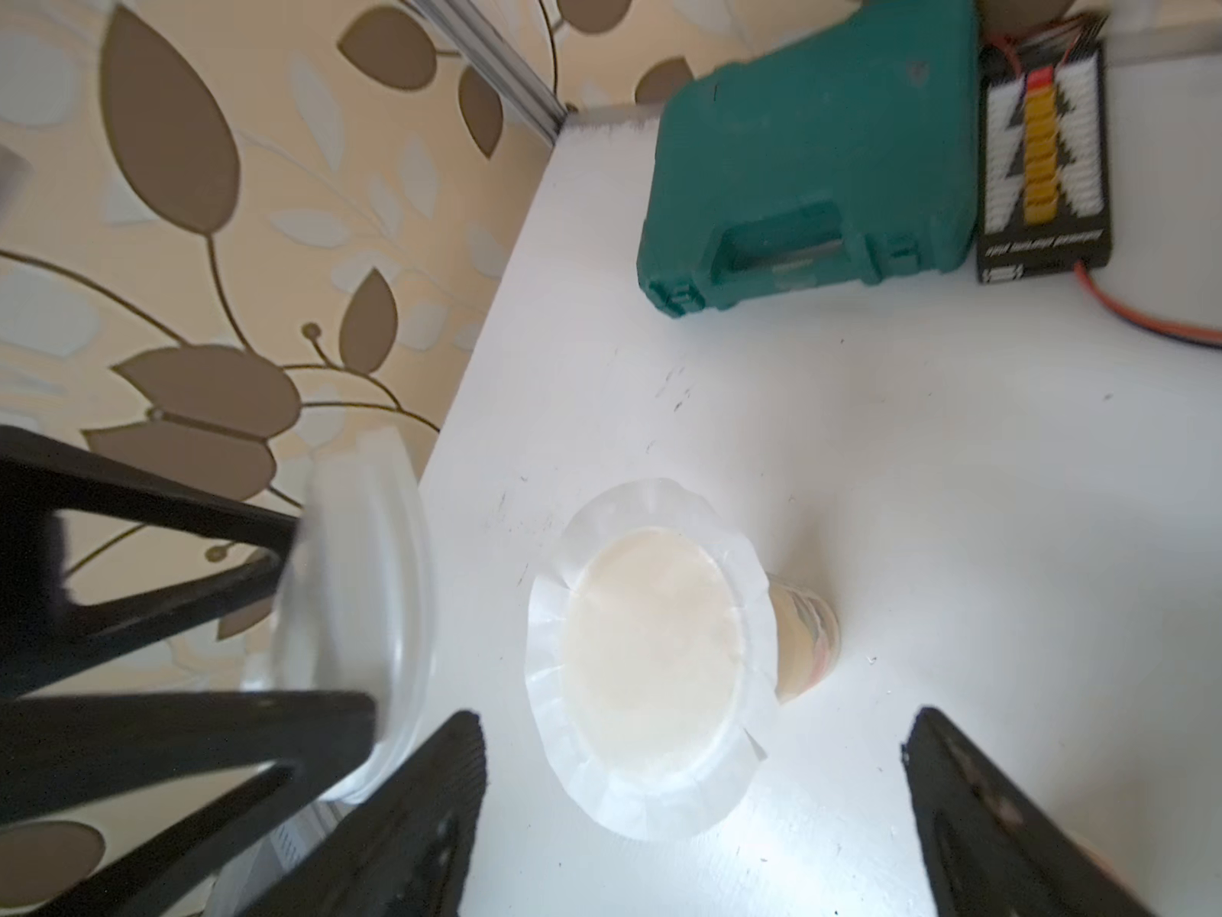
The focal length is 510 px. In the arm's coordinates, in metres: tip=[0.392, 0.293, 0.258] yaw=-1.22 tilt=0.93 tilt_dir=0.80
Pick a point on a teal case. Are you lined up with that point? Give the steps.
Teal case: pixel (819, 157)
Spot straight below the gripper: (905, 677)
Gap right in the picture ≈ -0.006 m
Gap up in the picture ≈ 0.311 m
Picture right, in the arm's axes = (cos(yaw), sin(yaw)) = (cos(-1.22), sin(-1.22)) = (0.344, -0.939)
Picture up, in the arm's axes = (-sin(yaw), cos(yaw)) = (0.939, 0.344)
Move = gap right × picture right + gap up × picture up = -0.006 × (0.344, -0.939) + 0.311 × (0.939, 0.344) = (0.290, 0.113) m
New position = tip + move = (0.392, 0.293) + (0.290, 0.113) = (0.682, 0.406) m
Distance to move = √(0.290² + 0.113²) = 0.311 m
Lined up (within 0.02 m)? 0.311 ≥ 0.02, so no
